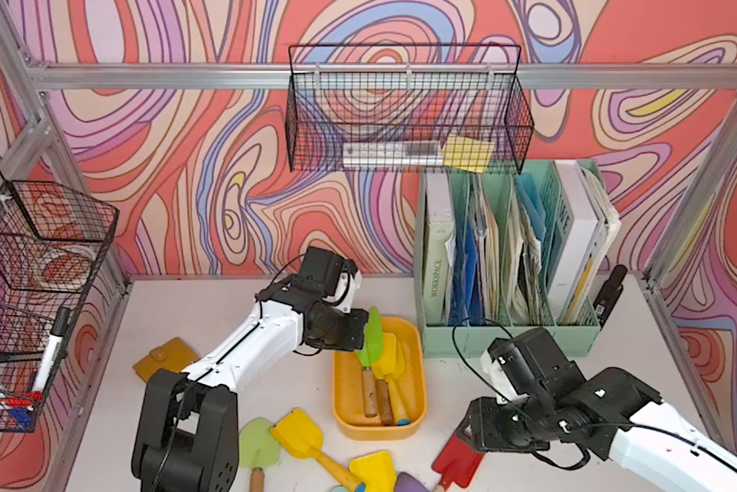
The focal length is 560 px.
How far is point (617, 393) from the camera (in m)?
0.55
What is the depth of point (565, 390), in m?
0.60
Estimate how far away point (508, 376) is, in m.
0.64
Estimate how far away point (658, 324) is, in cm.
116.1
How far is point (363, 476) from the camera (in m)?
0.92
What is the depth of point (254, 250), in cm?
121.8
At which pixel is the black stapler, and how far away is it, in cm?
(612, 289), 117.1 cm
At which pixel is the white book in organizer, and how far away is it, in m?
(587, 246), 0.987 m
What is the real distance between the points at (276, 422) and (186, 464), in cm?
44.1
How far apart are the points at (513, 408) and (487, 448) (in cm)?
5.9
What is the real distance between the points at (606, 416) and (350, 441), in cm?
51.7
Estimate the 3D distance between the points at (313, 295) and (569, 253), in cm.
51.5
